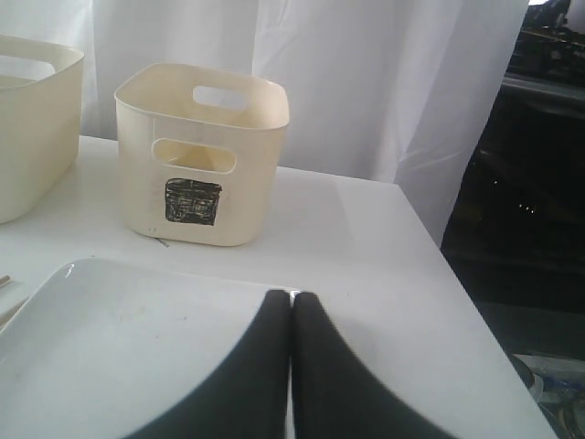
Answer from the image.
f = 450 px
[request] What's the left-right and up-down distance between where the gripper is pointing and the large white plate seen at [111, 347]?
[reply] 14.4 centimetres to the left / 17.0 centimetres down
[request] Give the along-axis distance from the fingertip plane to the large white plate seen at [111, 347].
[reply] 20.5 centimetres
